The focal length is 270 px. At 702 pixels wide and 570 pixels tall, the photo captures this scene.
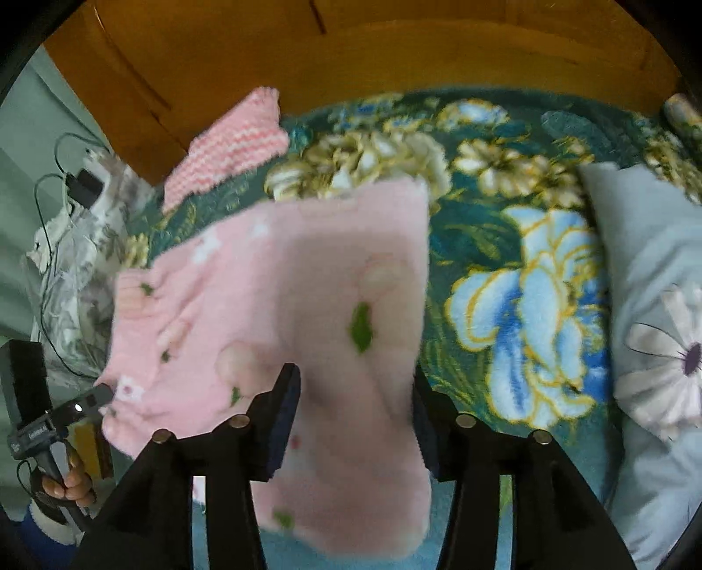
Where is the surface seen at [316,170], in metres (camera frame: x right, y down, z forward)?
(-0.038, -0.151, 0.285)

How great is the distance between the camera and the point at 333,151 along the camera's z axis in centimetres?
28.9

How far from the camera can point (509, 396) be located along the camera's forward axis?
170mm

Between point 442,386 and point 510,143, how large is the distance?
28.2 centimetres

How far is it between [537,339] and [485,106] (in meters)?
0.312

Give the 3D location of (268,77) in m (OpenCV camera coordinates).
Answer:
(-0.113, -0.315, 0.269)

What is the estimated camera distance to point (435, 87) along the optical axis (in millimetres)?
295

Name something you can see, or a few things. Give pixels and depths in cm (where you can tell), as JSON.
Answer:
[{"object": "grey flowered pillow", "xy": [657, 333]}, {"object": "floral bedspread", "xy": [504, 272], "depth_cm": 20.1}, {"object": "folded pink striped knit", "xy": [228, 140], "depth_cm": 30.4}, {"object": "wooden headboard", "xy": [394, 53]}]

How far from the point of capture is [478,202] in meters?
0.224

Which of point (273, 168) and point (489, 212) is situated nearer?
point (489, 212)

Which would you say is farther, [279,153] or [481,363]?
[279,153]

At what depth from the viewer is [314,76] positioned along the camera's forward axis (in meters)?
0.280

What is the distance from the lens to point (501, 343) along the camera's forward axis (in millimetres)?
185

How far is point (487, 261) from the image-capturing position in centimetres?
20.7

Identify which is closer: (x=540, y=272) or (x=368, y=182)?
(x=540, y=272)

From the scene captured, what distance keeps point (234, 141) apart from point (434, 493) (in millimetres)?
456

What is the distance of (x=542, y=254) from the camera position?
19.4 cm

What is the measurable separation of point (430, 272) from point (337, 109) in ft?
0.951
